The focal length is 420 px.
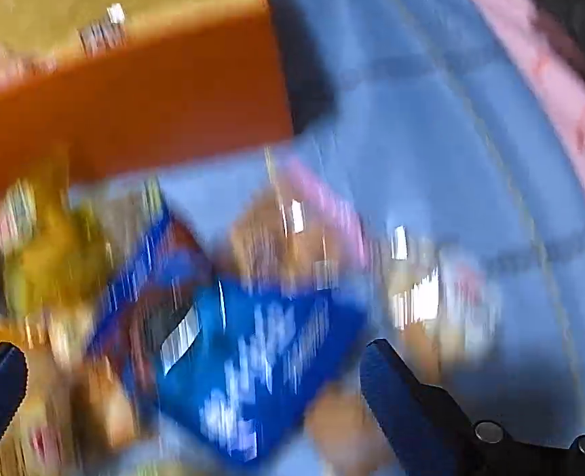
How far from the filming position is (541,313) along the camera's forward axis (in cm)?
21.7

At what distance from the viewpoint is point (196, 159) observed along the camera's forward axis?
0.269 m

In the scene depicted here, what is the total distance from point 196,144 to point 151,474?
19.6 cm

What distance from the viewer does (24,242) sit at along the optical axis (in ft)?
0.620

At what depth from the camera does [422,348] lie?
0.169 m

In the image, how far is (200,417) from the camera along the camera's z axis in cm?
17.3

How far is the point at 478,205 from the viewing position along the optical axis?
250mm

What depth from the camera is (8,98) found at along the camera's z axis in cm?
18.4

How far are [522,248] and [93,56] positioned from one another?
26.8 centimetres

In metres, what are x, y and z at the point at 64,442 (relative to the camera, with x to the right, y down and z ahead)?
(-0.107, 0.104, 0.167)

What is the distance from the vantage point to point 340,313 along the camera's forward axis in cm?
18.2

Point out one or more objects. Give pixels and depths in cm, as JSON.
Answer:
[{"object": "blue pack", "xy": [261, 362], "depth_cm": 17.3}]

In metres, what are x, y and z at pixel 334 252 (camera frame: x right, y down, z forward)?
(0.023, 0.007, 0.221)

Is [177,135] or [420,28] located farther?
[420,28]

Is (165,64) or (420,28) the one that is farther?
(420,28)

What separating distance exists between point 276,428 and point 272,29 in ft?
0.619

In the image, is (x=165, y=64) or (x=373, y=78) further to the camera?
(x=373, y=78)
